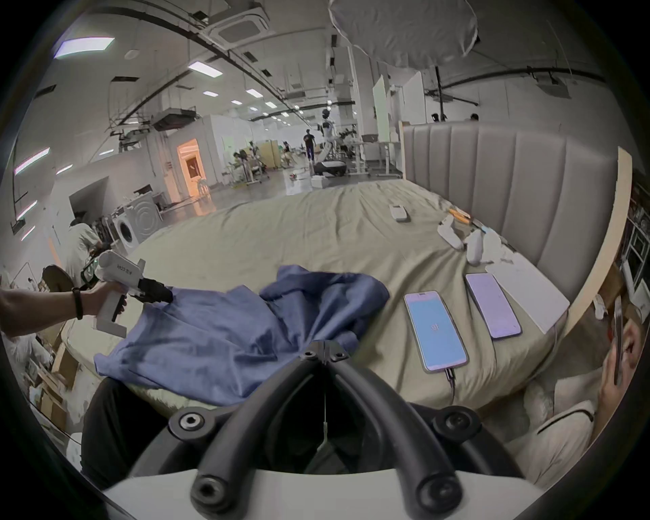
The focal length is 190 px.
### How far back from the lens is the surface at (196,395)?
202 millimetres

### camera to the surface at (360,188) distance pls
1005 millimetres

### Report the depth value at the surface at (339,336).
260 millimetres

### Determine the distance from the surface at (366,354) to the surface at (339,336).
49 millimetres

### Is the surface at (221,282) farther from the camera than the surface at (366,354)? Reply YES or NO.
YES

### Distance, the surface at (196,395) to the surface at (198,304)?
229 millimetres

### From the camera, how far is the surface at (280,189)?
3863 millimetres

